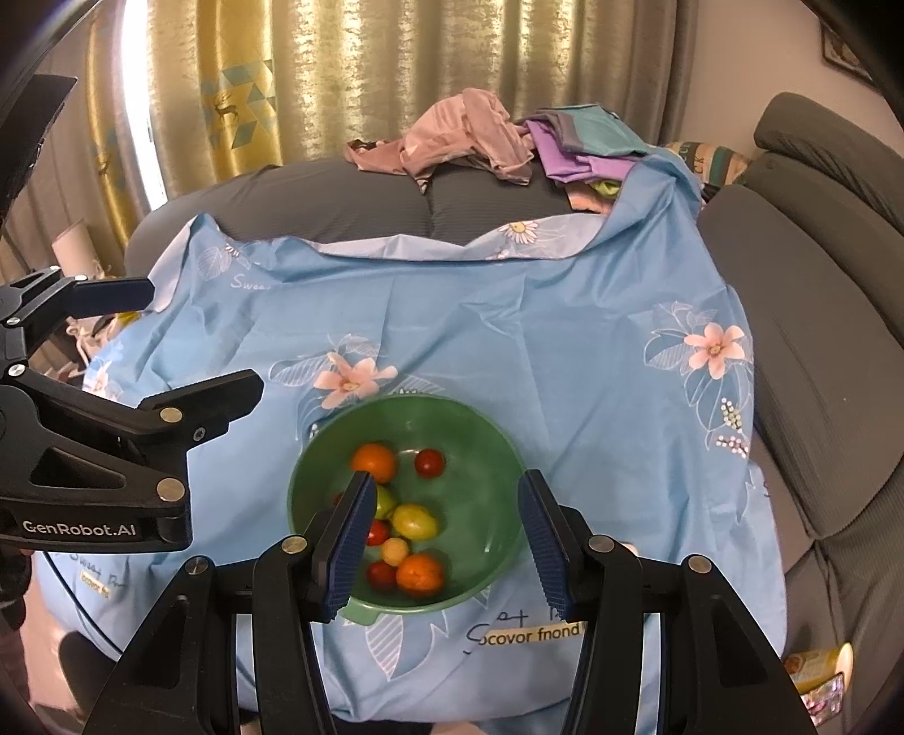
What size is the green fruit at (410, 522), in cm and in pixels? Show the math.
True span ≈ 4.2 cm
Opposite edges: (391, 522), (437, 522)
Span in pixels = 437 − 391 = 46 px
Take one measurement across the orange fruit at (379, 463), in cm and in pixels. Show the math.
True span ≈ 4.5 cm
Opposite edges: (355, 451), (396, 471)
Span in pixels = √((396 − 355)² + (471 − 451)²) = 46 px
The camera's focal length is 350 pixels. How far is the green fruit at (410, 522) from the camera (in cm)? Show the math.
Depth = focal length × true span / span in pixels = 350 × 4.2 / 46 = 32.0 cm
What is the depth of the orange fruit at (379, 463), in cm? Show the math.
Depth = focal length × true span / span in pixels = 350 × 4.5 / 46 = 34.2 cm
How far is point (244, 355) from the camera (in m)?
0.46
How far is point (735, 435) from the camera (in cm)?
35.4
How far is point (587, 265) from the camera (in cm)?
56.4
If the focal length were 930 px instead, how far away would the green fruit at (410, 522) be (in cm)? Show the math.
Depth = focal length × true span / span in pixels = 930 × 4.2 / 46 = 84.9 cm
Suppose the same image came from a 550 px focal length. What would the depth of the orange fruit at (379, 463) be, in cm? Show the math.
Depth = focal length × true span / span in pixels = 550 × 4.5 / 46 = 53.8 cm
